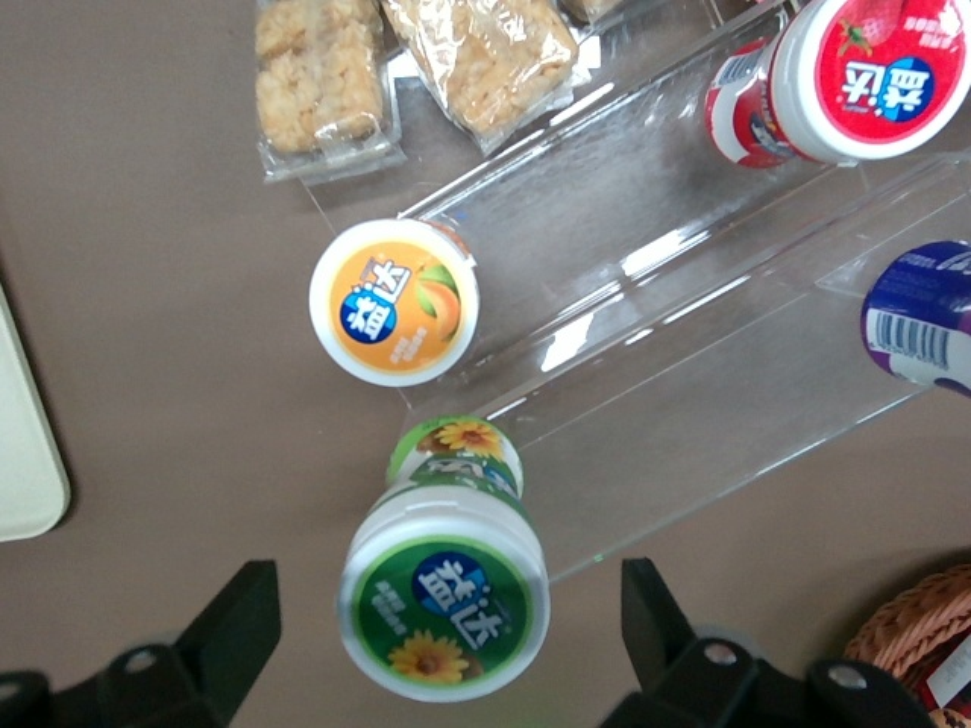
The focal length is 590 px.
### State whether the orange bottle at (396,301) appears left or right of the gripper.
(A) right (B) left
B

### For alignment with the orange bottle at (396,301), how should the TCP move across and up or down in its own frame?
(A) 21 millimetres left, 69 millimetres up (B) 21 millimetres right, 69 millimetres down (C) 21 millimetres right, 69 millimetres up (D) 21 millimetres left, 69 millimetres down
A

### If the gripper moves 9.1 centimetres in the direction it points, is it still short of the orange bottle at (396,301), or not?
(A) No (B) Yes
A

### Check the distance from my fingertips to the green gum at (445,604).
13 millimetres

